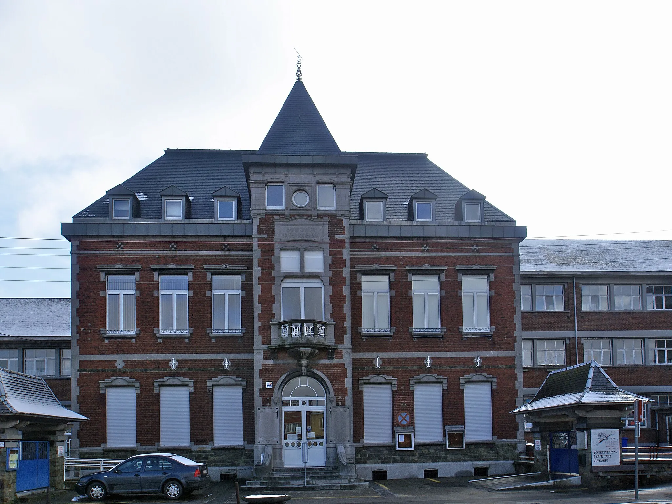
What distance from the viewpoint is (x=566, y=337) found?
135 feet

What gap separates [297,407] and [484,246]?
10829 millimetres

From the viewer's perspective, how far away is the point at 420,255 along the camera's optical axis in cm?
3322

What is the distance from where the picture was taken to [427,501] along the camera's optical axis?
23.5 metres

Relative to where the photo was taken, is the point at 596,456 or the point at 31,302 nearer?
the point at 596,456

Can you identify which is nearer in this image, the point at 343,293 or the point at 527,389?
the point at 343,293

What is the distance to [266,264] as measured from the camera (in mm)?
31219

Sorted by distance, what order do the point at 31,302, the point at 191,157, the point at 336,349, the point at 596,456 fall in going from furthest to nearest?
1. the point at 31,302
2. the point at 191,157
3. the point at 336,349
4. the point at 596,456

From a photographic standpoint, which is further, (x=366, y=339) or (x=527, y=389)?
(x=527, y=389)

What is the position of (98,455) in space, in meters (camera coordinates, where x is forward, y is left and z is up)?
(30.73, 9.63, -8.25)

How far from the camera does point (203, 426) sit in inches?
1240

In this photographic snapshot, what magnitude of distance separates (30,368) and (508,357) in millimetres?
25381

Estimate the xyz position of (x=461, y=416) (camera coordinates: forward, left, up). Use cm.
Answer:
(3234, -534, -702)

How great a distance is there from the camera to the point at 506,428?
106ft

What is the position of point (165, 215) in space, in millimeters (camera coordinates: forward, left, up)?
(32688, 7340, 1578)

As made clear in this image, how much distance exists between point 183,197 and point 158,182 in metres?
2.83

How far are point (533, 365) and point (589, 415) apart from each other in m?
15.6

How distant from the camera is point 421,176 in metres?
36.9

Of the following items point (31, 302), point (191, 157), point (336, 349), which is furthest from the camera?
point (31, 302)

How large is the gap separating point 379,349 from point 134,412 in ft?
34.7

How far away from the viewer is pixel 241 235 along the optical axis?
32562mm

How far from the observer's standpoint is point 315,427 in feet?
100

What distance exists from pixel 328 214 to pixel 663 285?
69.9ft
